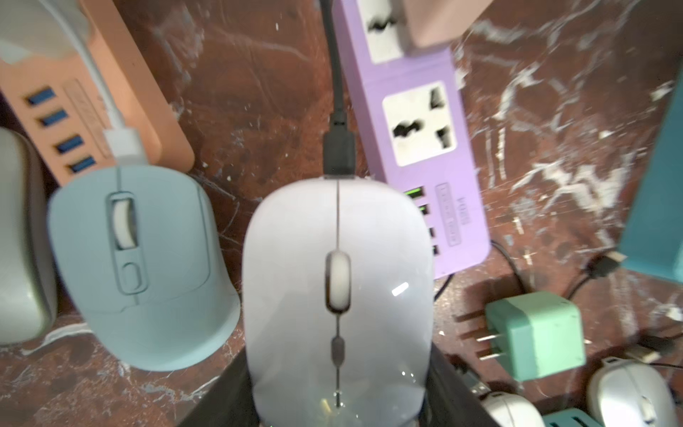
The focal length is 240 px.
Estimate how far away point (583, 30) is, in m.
0.162
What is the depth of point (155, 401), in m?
0.155
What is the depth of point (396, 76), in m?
0.122
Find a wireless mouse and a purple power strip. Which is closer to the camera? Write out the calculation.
Wireless mouse: pixel (131, 224), depth: about 9.7 cm
Purple power strip: pixel (444, 175), depth: about 12.9 cm
Depths: 9.7 < 12.9
Closer: wireless mouse
